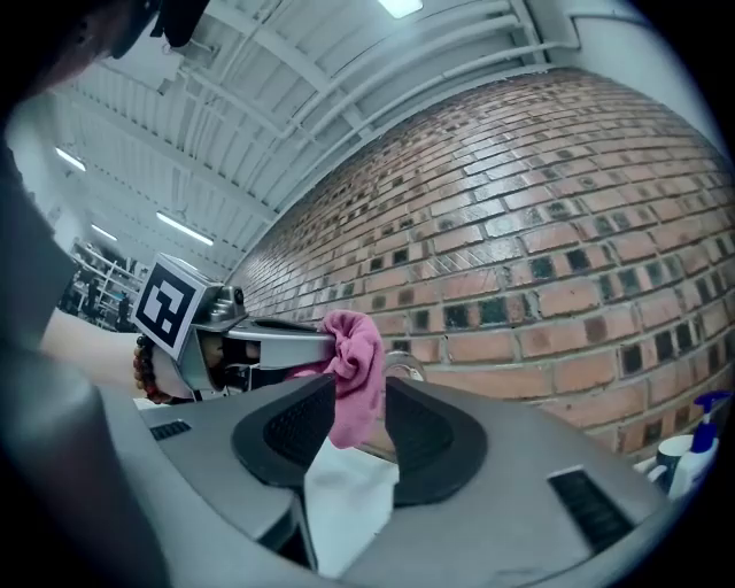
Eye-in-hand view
[request] How far does the camera sit from the point at (346, 283) (mm)? Roughly is fine.
[reply] 556
[request] Depth estimate for the point at (343, 267), please. I need it in mm. Roughly is fine.
[reply] 597
[request] Next, the distance between the point at (346, 283) and the point at (267, 279). I need it in mm. Roughly is fine.
[reply] 858
[request] am i right that the point at (434, 351) is further from camera than the point at (267, 279)
Reply YES or NO.
[reply] NO
[request] Compute the depth of the point at (329, 285) in camera coordinates. I need it in mm. Roughly is fine.
[reply] 610
[request] Of the two, the point at (329, 180) and the point at (374, 317), which is closest to the camera?
[reply] point at (374, 317)
